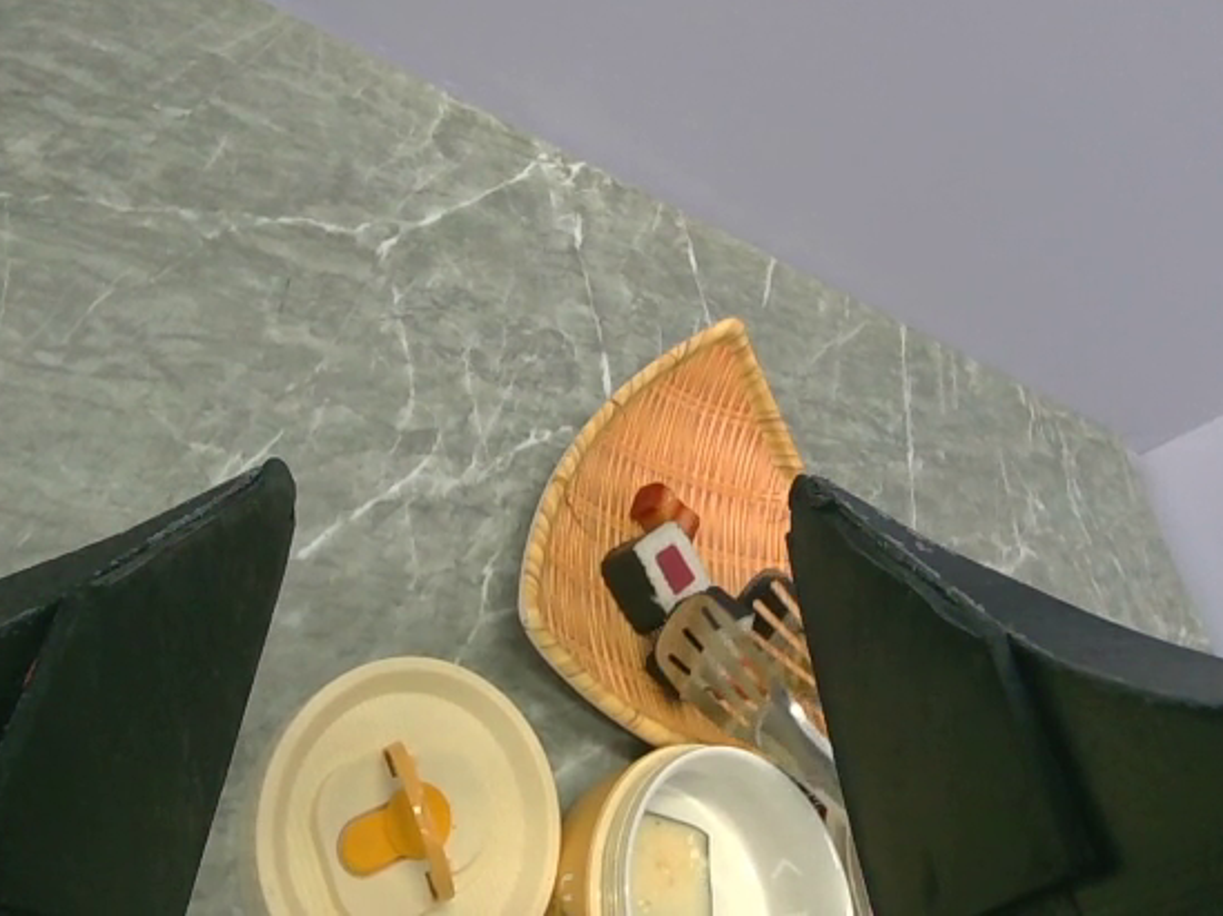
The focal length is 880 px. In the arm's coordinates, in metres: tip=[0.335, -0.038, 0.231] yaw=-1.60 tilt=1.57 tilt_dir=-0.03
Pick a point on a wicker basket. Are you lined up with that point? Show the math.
Wicker basket: pixel (696, 424)
Spot straight below the gripper: (209, 785)
Offset right in the picture ≈ 0.196 m
Offset up in the picture ≈ 0.209 m
Picture right, in the arm's axes = (cos(yaw), sin(yaw)) = (cos(-1.60), sin(-1.60)) = (-0.029, -1.000)
Picture up, in the arm's axes = (-sin(yaw), cos(yaw)) = (1.000, -0.029)
Move = offset right × picture right + offset up × picture up = 0.196 × (-0.029, -1.000) + 0.209 × (1.000, -0.029) = (0.203, -0.202) m
New position = tip + move = (0.335, -0.038) + (0.203, -0.202) = (0.538, -0.240) m
Length of the move = √(0.203² + (-0.202)²) = 0.286 m
Lined up (within 0.02 m)? 0.286 ≥ 0.02, so no
